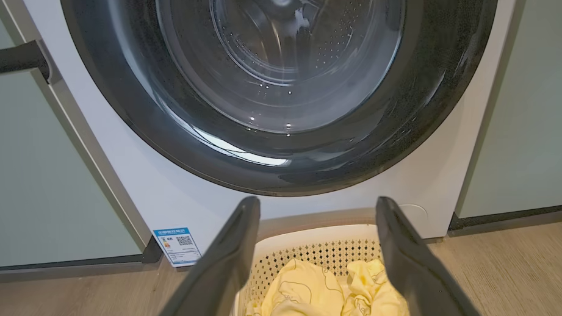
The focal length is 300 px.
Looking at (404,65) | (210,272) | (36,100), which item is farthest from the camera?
(36,100)

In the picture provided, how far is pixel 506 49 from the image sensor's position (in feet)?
1.209

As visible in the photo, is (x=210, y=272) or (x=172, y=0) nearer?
(x=210, y=272)

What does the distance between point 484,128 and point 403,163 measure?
0.139 metres

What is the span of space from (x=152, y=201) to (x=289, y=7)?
1.283 ft

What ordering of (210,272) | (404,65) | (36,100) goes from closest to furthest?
(210,272), (404,65), (36,100)

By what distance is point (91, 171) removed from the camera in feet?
1.679

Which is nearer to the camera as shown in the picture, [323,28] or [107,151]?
[323,28]

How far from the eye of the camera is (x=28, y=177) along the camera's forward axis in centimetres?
51.9

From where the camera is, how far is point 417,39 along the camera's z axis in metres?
0.343

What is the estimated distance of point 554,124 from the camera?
435 millimetres

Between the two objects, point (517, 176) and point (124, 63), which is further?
point (517, 176)

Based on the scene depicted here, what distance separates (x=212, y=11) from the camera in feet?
1.253

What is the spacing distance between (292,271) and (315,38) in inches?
15.35

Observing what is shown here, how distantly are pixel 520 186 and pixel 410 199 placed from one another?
220mm

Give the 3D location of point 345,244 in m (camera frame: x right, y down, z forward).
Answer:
(0.119, 0.162, 0.546)

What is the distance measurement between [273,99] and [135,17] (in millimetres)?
189

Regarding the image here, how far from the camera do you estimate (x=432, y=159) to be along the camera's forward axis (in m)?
0.480

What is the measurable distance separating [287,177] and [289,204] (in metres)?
0.108

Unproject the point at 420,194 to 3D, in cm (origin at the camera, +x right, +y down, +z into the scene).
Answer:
(25.8, 7.0, 52.8)

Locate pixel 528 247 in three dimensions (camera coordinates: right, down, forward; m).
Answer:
(0.538, 0.196, 0.577)

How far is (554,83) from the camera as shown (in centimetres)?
39.4

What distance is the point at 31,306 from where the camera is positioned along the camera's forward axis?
0.697m
